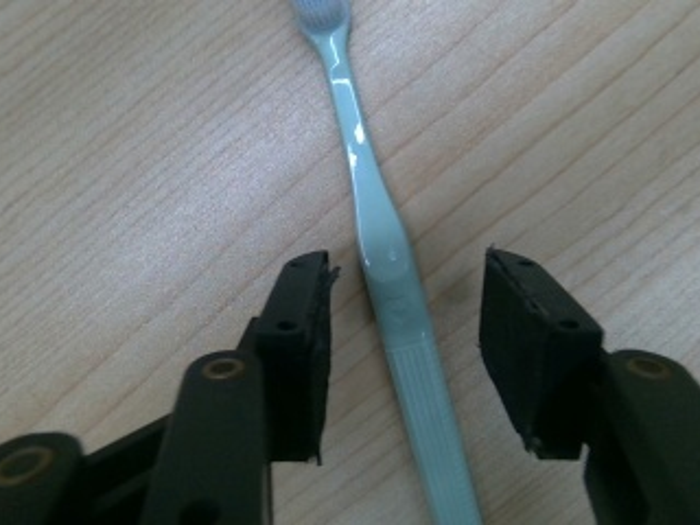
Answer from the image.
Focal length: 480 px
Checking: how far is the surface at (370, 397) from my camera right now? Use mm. Estimated at 127mm.
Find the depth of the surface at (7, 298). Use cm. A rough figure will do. Depth: 13cm.
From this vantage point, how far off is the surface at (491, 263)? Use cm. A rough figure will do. That's 9cm.
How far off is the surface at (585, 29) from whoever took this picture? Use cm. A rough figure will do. Depth: 11cm.
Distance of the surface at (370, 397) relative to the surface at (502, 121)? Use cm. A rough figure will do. Approximately 8cm.
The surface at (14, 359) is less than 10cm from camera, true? No
